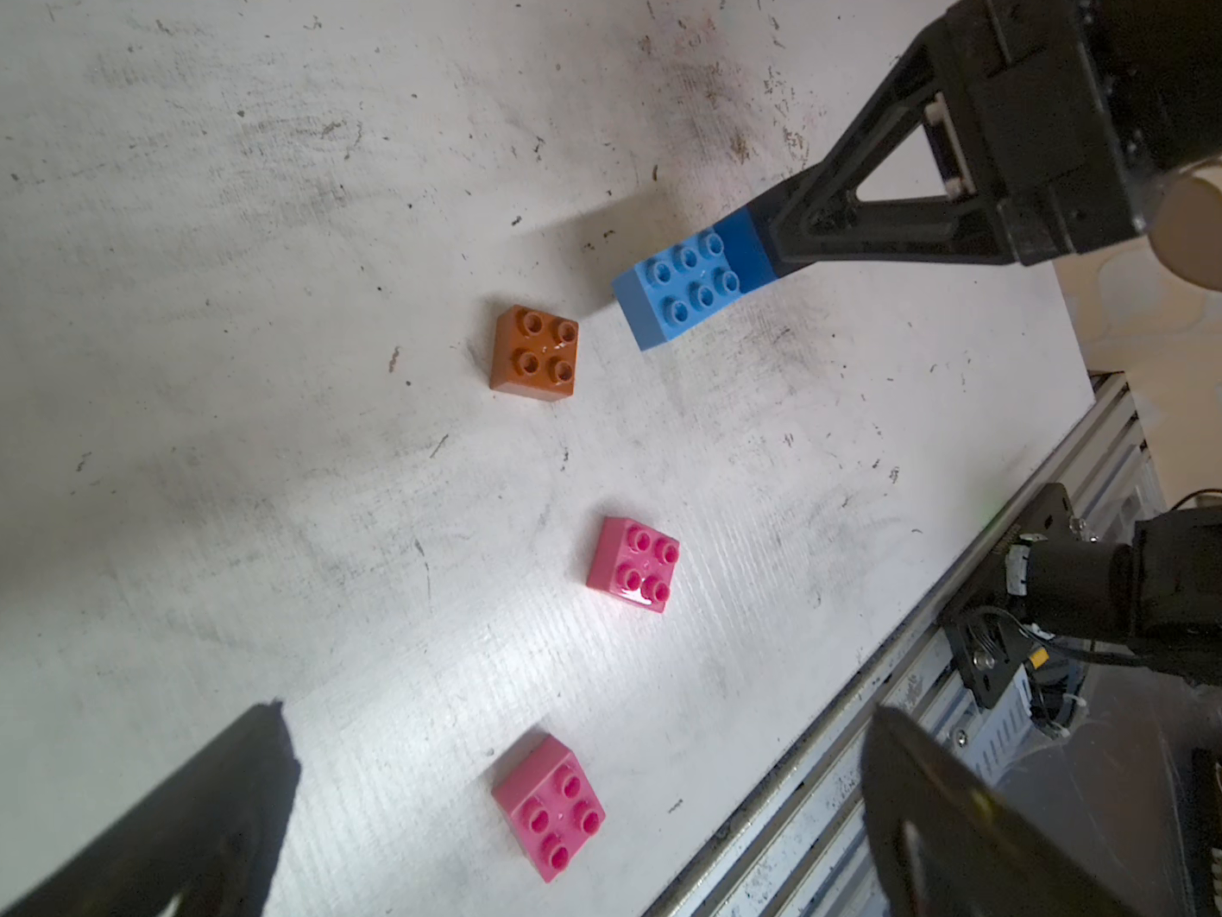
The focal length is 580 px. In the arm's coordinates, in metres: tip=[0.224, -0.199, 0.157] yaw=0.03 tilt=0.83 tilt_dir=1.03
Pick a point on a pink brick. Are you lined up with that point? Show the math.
Pink brick: at (547, 800)
Spot straight below the gripper: (380, 625)
Offset right in the image: about 0.063 m
Offset up in the image: about -0.063 m
Image right, in the arm's axes = (cos(yaw), sin(yaw)) = (cos(0.03), sin(0.03)) = (1.000, 0.030)
Image up, in the arm's axes = (-sin(yaw), cos(yaw)) = (-0.030, 1.000)
Move = offset right * image right + offset up * image up = 0.063 * (1.000, 0.030) + (-0.063) * (-0.030, 1.000) = (0.065, -0.061) m
New position = tip + move = (0.224, -0.199) + (0.065, -0.061) = (0.289, -0.260) m
Distance to move = sqrt(0.065^2 + (-0.061)^2) = 0.089 m
Lined up (within 0.02 m)? 0.089 >= 0.02, so no
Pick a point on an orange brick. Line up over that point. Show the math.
Orange brick: at (536, 343)
Spot straight below the gripper: (380, 625)
Offset right in the image: about 0.052 m
Offset up in the image: about 0.104 m
Image right, in the arm's axes = (cos(yaw), sin(yaw)) = (cos(0.03), sin(0.03)) = (1.000, 0.030)
Image up, in the arm's axes = (-sin(yaw), cos(yaw)) = (-0.030, 1.000)
Move = offset right * image right + offset up * image up = 0.052 * (1.000, 0.030) + 0.104 * (-0.030, 1.000) = (0.049, 0.106) m
New position = tip + move = (0.224, -0.199) + (0.049, 0.106) = (0.273, -0.093) m
Distance to move = sqrt(0.049^2 + 0.106^2) = 0.117 m
Lined up to begin with (within 0.02 m)? 0.117 >= 0.02, so no
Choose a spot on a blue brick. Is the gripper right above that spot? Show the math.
Blue brick: at (685, 282)
Spot straight below the gripper: (380, 625)
Offset right in the image: about 0.106 m
Offset up in the image: about 0.130 m
Image right, in the arm's axes = (cos(yaw), sin(yaw)) = (cos(0.03), sin(0.03)) = (1.000, 0.030)
Image up, in the arm's axes = (-sin(yaw), cos(yaw)) = (-0.030, 1.000)
Move = offset right * image right + offset up * image up = 0.106 * (1.000, 0.030) + 0.130 * (-0.030, 1.000) = (0.102, 0.133) m
New position = tip + move = (0.224, -0.199) + (0.102, 0.133) = (0.326, -0.066) m
Distance to move = sqrt(0.102^2 + 0.133^2) = 0.168 m
Lined up (within 0.02 m)? 0.168 >= 0.02, so no
